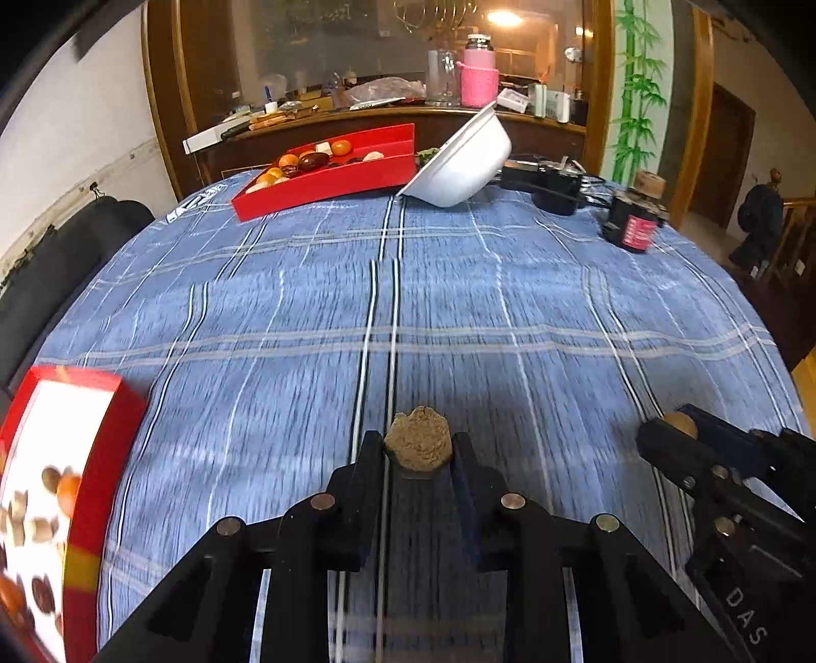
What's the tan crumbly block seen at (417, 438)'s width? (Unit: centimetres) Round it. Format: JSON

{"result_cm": 2}

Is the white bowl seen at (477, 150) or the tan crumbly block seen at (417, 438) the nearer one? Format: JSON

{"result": "tan crumbly block"}

